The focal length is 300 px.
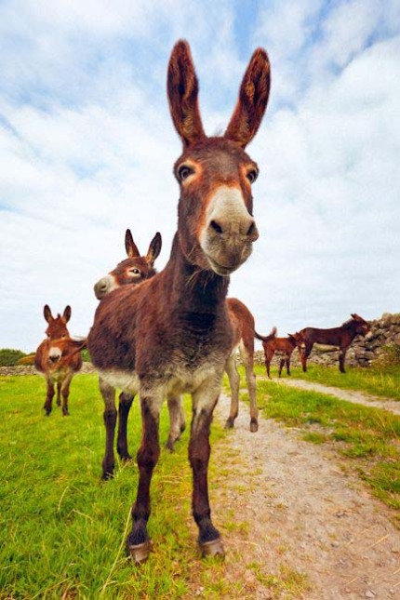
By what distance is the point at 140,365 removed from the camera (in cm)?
260

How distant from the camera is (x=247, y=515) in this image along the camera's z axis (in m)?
2.96

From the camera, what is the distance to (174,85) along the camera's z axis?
2.48 meters

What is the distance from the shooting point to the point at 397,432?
16.1 ft

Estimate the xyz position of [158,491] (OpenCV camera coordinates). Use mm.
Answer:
(-464, 2146, 3355)

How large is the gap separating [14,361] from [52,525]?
25.6 meters

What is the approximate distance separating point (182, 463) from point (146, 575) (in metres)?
1.99

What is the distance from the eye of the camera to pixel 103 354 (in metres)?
3.93

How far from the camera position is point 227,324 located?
2.72 metres

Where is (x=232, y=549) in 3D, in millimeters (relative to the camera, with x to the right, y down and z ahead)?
(265, 2060, 2477)

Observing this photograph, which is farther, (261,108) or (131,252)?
(131,252)

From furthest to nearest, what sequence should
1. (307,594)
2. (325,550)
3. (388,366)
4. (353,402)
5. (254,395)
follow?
(388,366) > (353,402) > (254,395) > (325,550) > (307,594)

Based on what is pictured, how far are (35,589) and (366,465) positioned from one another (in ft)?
13.1

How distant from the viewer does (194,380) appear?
2.54m

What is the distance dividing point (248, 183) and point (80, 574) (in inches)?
122

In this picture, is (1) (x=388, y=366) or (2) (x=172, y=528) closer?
(2) (x=172, y=528)

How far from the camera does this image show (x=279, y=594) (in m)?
2.03

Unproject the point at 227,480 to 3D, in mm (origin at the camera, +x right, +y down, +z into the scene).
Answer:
(338, 2224, 3693)

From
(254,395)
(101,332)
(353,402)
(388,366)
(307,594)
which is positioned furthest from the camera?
(388,366)

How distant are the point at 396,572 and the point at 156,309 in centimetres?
277

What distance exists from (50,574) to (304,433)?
15.0ft

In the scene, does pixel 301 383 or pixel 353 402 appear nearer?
pixel 353 402

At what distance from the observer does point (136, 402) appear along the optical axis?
383 inches
